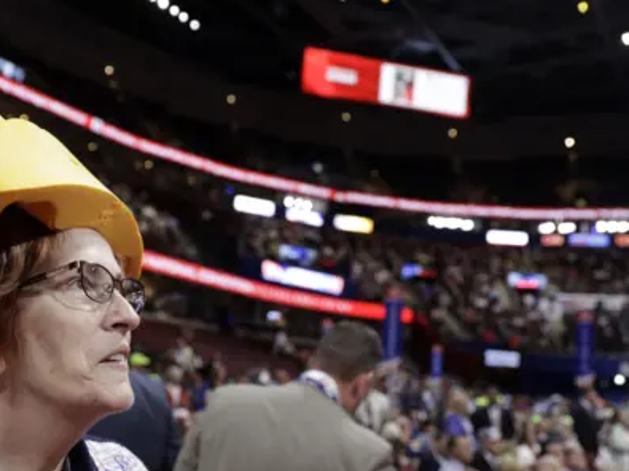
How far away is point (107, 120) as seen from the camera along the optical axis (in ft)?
77.4

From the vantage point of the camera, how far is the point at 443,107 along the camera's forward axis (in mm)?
27134

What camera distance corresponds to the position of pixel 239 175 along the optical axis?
2724 centimetres

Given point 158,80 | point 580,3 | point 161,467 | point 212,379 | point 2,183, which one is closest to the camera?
point 2,183

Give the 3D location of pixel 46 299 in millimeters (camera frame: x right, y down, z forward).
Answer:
(-383, 92, 1110)

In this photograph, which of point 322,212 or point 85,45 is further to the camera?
point 322,212

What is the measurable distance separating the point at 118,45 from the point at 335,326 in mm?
24186

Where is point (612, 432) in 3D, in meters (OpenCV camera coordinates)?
(4.01, 2.66, 10.95)

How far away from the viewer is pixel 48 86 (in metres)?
21.5

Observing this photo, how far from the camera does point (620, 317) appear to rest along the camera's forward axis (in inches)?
972

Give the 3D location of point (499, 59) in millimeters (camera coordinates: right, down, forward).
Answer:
(6284, -6008, 27768)

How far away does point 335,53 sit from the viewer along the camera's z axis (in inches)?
1057

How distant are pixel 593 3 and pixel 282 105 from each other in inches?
492

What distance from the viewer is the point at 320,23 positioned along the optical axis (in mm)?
26584

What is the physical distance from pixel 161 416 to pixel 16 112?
20.2 meters

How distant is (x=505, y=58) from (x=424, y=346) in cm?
1014

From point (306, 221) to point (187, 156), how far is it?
19.2ft

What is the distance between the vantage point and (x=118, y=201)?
1176 millimetres

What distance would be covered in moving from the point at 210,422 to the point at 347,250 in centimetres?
2670

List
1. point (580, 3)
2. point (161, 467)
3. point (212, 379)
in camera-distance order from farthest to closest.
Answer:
point (580, 3)
point (212, 379)
point (161, 467)

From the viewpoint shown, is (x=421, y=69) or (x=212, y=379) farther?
(x=421, y=69)

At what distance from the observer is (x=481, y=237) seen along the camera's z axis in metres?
31.5

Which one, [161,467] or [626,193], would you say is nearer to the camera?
[161,467]
